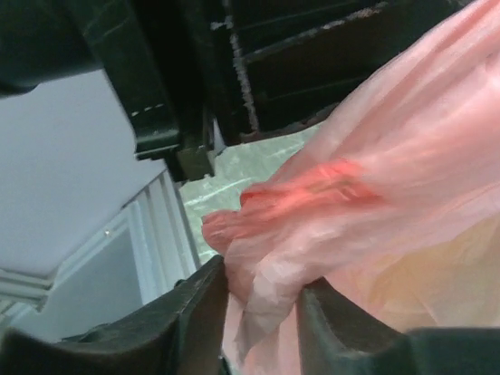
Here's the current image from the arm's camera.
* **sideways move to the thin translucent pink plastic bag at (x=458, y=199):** right 6.1 cm
